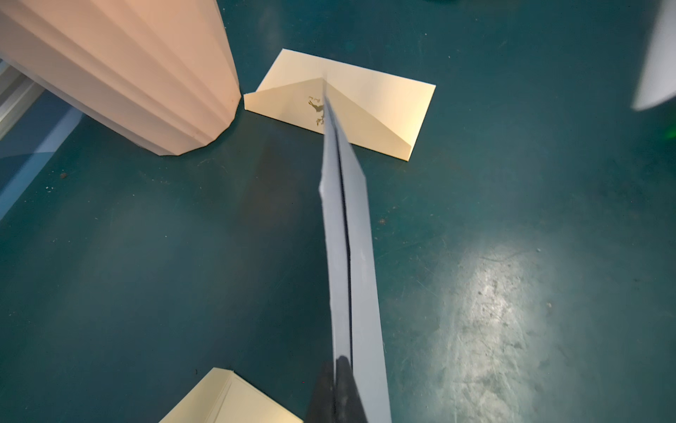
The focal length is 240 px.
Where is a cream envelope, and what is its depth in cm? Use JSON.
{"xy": [379, 103], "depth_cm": 28.5}
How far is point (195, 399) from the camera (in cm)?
19.9
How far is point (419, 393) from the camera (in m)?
0.193
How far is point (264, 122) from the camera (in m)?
0.295
